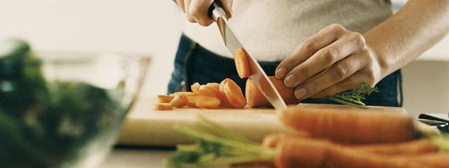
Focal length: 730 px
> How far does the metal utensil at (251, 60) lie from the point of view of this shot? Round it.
Looks like 89 centimetres.
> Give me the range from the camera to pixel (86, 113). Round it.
Estimated at 54 centimetres.
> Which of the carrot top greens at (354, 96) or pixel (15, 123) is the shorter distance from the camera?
Looks like pixel (15, 123).
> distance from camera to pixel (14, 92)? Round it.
Pixel (14, 92) sits about 53 centimetres away.
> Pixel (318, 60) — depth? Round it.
Depth: 93 centimetres.
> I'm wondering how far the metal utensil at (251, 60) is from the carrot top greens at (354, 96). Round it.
It comes to 17 centimetres.
